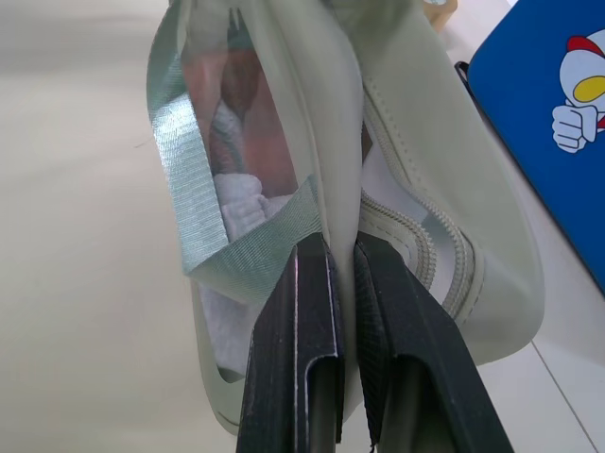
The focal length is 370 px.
Operator: What's the distance from my viewpoint to pixel 522,169? A rough figure will do. Say it as you would aloud.
Robot: thirty-eight centimetres
Operator: Is pixel 532,266 out past 4 centimetres from the camera?
Robot: yes
Operator: Need to know if pixel 481,68 is further from the camera than pixel 474,275.
Robot: yes
Operator: What distance separates pixel 391,83 from the camera? A rough figure will do. Say it as you would aloud.
Robot: twelve centimetres
Operator: Less than 6 centimetres between the lens and pixel 385,150?
Robot: no
